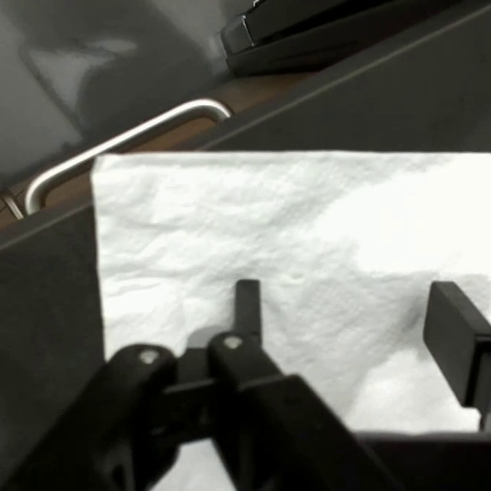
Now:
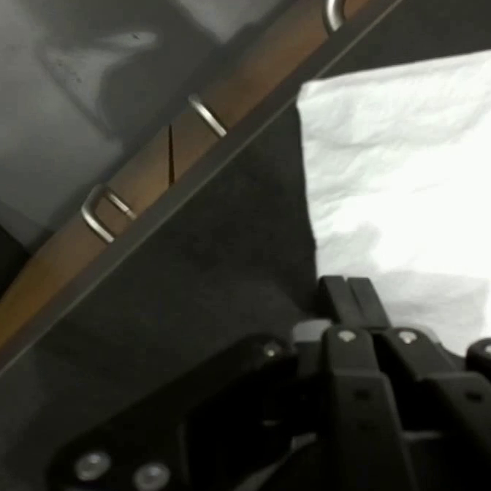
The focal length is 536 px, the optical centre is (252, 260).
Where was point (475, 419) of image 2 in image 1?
on the gripper
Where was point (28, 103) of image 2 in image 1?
out of view
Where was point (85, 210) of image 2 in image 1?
out of view
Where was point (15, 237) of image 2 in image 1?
out of view
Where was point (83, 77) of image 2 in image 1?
out of view
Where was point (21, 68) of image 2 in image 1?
out of view
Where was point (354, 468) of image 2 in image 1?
on the gripper
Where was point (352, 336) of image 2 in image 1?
on the gripper
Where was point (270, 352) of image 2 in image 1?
on the gripper
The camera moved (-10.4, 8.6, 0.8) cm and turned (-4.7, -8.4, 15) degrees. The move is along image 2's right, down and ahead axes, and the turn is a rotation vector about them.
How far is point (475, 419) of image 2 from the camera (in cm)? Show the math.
Match in image 1: it moves with the camera, so can't triangulate
Depth by eye ≈ 9.1 cm
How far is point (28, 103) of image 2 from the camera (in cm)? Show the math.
Match in image 1: out of view, so can't triangulate
Depth by eye ≈ 93.3 cm
